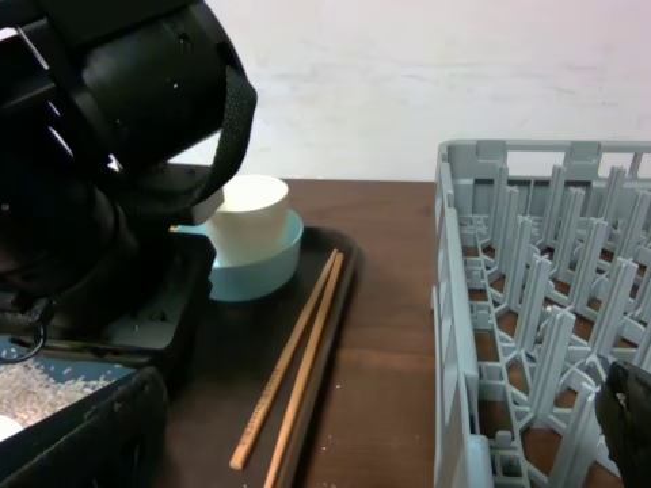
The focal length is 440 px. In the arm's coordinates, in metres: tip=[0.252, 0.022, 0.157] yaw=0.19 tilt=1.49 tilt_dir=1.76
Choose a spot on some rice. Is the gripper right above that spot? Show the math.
Rice: at (14, 391)
Going straight down, the gripper lands: below the picture
Gap right in the picture ≈ -0.253 m
Gap up in the picture ≈ 0.143 m
Picture right, in the arm's axes = (cos(yaw), sin(yaw)) = (cos(0.19), sin(0.19)) = (0.982, 0.189)
Picture up, in the arm's axes = (-sin(yaw), cos(yaw)) = (-0.189, 0.982)
Move = gap right × picture right + gap up × picture up = -0.253 × (0.982, 0.189) + 0.143 × (-0.189, 0.982) = (-0.275, 0.093) m
Target = tip + move = (0.252, 0.022) + (-0.275, 0.093) = (-0.023, 0.115) m
Length of the move = √((-0.275)² + 0.093²) = 0.290 m
Lined up (within 0.02 m)? 0.290 ≥ 0.02, so no
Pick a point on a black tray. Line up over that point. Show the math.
Black tray: at (242, 332)
Going straight down, the gripper lands: below the picture
Gap right in the picture ≈ -0.114 m
Gap up in the picture ≈ 0.205 m
Picture right, in the arm's axes = (cos(yaw), sin(yaw)) = (cos(0.19), sin(0.19)) = (0.982, 0.189)
Picture up, in the arm's axes = (-sin(yaw), cos(yaw)) = (-0.189, 0.982)
Move = gap right × picture right + gap up × picture up = -0.114 × (0.982, 0.189) + 0.205 × (-0.189, 0.982) = (-0.151, 0.180) m
Target = tip + move = (0.252, 0.022) + (-0.151, 0.180) = (0.101, 0.202) m
Length of the move = √((-0.151)² + 0.180²) = 0.235 m
Lined up to begin with (within 0.02 m)? 0.235 ≥ 0.02, so no
